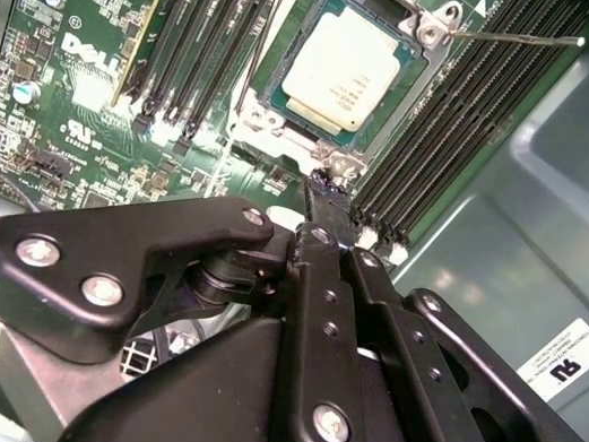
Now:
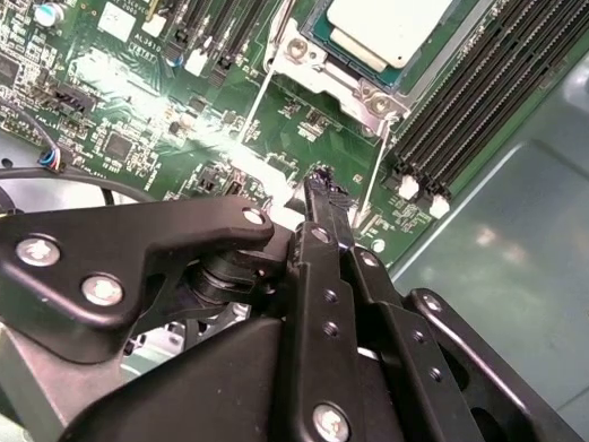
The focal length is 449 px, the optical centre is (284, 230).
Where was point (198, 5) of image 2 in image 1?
[163, 79]
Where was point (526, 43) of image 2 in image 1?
[472, 104]
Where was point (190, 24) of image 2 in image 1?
[156, 97]
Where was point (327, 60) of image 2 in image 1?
[285, 125]
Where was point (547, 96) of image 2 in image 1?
[497, 150]
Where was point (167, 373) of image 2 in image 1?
on the gripper
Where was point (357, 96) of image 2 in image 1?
[316, 156]
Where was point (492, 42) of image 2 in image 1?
[439, 105]
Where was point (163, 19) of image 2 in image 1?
[129, 97]
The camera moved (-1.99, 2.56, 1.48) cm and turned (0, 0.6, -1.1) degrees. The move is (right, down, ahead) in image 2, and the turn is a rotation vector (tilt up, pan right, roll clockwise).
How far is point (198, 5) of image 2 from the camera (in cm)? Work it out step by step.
Same point in image 1: (163, 79)
Lens distortion: small
With the camera's turn undone = (163, 79) rotated by (0, -0.6, 1.1) degrees = (161, 76)
Parallax in y = 76 − 5 = 71 px
Pixels from centre = 76 − 230 = -154 px
Depth = (focal length × move down − pixels from centre × move ahead) ÷ parallax = (449 × 2.56 − (-154) × 1.48) ÷ 71 = (1149.44 − (-227.92)) ÷ 71 = 1377.36 ÷ 71 = 19.4 cm
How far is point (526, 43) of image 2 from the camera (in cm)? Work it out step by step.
Same point in image 1: (472, 104)
Lens distortion: small
With the camera's turn undone = (472, 104) rotated by (0, -0.6, 1.1) degrees = (469, 108)
Parallax in y = 108 − 43 = 65 px
Pixels from centre = 108 − 230 = -122 px
Depth = (focal length × move down − pixels from centre × move ahead) ÷ parallax = (449 × 2.56 − (-122) × 1.48) ÷ 65 = (1149.44 − (-180.56)) ÷ 65 = 1330 ÷ 65 = 20.5 cm
